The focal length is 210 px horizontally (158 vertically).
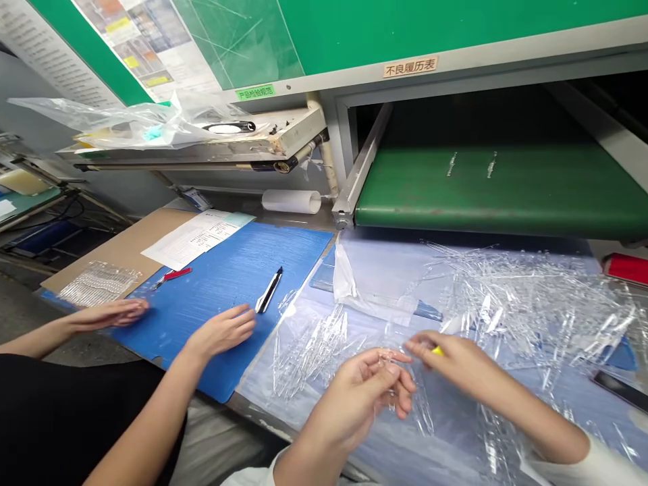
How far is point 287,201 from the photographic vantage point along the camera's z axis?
63.0cm

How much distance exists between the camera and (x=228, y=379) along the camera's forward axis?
361mm

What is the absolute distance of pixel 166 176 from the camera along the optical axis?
2.862ft

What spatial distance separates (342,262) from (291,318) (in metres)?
0.190

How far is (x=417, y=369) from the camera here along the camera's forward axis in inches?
12.59

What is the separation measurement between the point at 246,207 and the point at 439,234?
0.628 meters

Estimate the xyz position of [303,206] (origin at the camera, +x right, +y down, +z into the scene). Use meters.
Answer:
(-0.061, -0.140, 0.617)

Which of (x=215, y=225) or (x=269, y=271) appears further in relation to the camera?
(x=215, y=225)

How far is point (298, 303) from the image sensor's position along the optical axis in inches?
17.38

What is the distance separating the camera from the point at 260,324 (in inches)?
16.74

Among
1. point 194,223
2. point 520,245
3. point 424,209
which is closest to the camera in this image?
point 424,209

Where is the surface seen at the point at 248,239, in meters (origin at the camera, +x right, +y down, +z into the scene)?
(-0.226, -0.015, 0.629)

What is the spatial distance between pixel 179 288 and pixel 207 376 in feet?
0.923

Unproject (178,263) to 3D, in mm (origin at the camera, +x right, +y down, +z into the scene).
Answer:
(-416, 79, 600)

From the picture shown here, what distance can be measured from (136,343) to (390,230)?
668 millimetres

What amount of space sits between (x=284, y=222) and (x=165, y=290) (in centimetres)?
39.6

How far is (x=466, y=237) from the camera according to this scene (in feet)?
1.638

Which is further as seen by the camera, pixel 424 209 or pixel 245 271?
pixel 245 271

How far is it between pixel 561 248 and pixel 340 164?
21.08 inches

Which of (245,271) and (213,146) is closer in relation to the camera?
(213,146)

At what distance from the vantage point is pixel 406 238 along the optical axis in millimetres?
515

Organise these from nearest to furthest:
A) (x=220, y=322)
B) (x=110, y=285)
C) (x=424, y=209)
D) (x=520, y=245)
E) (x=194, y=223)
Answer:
1. (x=220, y=322)
2. (x=424, y=209)
3. (x=520, y=245)
4. (x=110, y=285)
5. (x=194, y=223)

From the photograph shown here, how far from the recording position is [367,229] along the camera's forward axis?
55.3 centimetres
